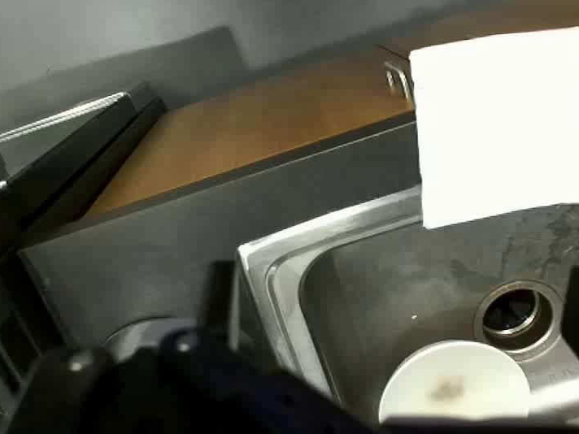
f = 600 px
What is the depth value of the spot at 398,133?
The camera is 54.3 centimetres from the spot at 398,133.
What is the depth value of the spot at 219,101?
The camera is 131.2 centimetres from the spot at 219,101.
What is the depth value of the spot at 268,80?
The camera is 140.0 centimetres from the spot at 268,80.
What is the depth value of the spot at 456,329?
The camera is 77.5 centimetres from the spot at 456,329.
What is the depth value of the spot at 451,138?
The camera is 54.5 centimetres from the spot at 451,138.
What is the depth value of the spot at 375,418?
The camera is 74.0 centimetres from the spot at 375,418.
